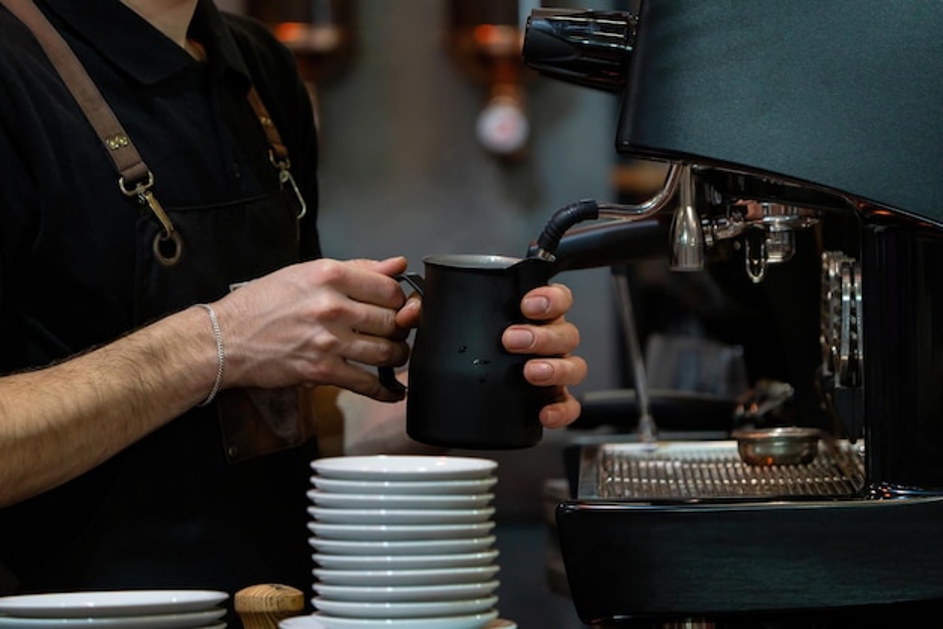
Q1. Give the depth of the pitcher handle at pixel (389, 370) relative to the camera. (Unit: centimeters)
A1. 155.4

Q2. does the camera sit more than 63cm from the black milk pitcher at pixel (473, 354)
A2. Yep

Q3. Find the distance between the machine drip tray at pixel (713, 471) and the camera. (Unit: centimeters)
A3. 155.5

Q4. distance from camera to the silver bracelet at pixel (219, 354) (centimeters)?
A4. 152.5

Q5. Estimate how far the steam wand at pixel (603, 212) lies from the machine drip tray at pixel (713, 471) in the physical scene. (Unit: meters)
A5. 0.243

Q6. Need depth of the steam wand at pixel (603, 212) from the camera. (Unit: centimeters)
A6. 140.2

